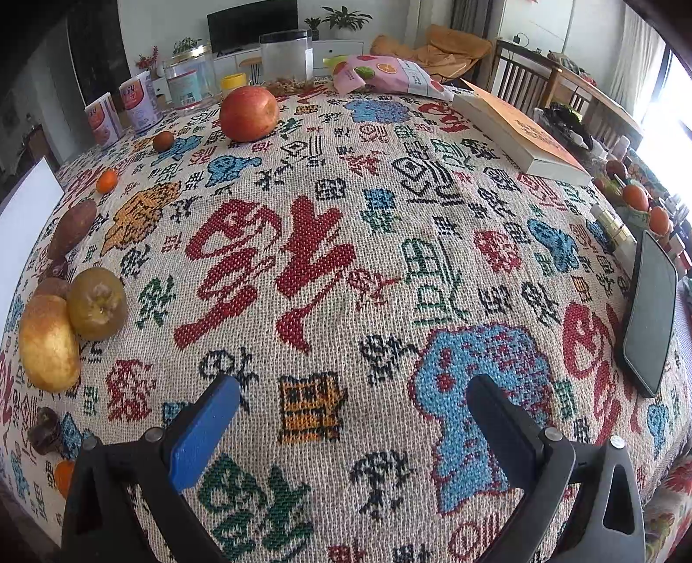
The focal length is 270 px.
1. Work out how far the snack bag at (387,75) is from the camera's viewpoint. In centimetres, please.
32.2 cm from the camera.
2. Say which is nearer to the lens: the apple at (248,114) or the surface at (193,148).
The apple at (248,114) is closer.
3. In this image, is the book at (517,134) over 20 cm away from the camera?
Yep.
4. farther from camera: the surface at (498,294) than the surface at (162,402)?
Yep.
